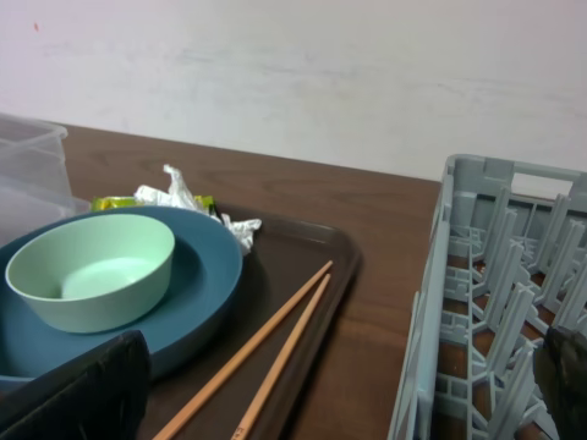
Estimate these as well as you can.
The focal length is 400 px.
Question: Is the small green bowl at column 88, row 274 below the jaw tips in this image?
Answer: no

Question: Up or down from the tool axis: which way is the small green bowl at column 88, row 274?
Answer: down

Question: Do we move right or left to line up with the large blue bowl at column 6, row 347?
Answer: left

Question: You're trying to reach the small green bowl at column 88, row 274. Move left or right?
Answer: left

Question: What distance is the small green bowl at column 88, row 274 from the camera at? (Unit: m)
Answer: around 0.355 m

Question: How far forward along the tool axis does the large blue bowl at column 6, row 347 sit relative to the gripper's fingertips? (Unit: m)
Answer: around 0.142 m

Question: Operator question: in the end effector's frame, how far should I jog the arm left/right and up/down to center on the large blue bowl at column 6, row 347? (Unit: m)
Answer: 0.234 m to the left / 0.128 m down

